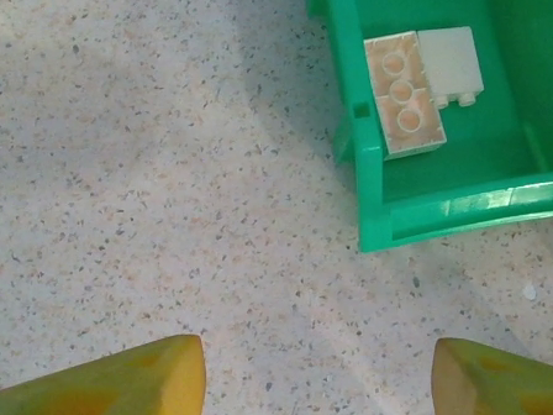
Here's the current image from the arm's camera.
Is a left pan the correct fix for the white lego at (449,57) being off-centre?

no

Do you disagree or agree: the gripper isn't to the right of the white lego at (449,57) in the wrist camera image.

agree

